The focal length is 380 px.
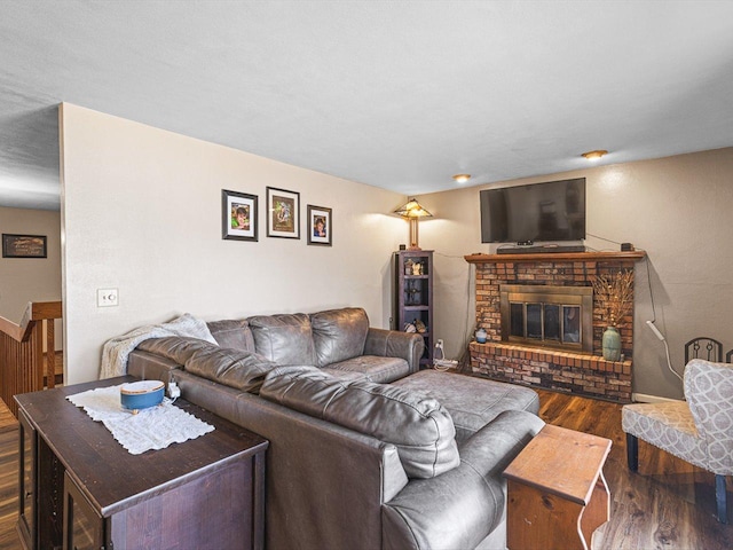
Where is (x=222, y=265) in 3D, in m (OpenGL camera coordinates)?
(-1.19, 0.08, -3.14)

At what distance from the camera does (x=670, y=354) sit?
352 cm

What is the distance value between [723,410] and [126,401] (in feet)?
9.07

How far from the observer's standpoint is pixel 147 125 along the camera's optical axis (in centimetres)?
265

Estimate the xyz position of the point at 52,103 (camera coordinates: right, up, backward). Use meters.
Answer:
(-1.90, 1.03, -2.30)

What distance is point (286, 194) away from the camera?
365 cm

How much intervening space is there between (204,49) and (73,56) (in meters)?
0.64

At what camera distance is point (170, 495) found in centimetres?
111

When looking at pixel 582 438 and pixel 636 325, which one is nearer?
pixel 582 438

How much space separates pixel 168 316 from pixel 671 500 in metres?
3.34

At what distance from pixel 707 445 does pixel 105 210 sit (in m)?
3.71

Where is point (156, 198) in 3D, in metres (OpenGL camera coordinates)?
(-1.50, 0.54, -2.72)

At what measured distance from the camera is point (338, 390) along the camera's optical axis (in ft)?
4.25

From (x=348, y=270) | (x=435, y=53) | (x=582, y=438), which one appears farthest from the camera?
(x=348, y=270)

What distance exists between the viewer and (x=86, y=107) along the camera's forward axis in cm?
235

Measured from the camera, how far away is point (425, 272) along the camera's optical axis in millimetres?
4801

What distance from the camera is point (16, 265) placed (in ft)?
18.8

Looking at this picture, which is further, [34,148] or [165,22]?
[34,148]

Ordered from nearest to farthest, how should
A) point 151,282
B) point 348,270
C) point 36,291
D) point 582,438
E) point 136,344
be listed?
point 582,438, point 136,344, point 151,282, point 348,270, point 36,291

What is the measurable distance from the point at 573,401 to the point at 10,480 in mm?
4350

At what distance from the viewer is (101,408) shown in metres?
1.61

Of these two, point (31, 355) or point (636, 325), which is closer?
point (31, 355)

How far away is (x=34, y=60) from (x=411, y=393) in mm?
2299
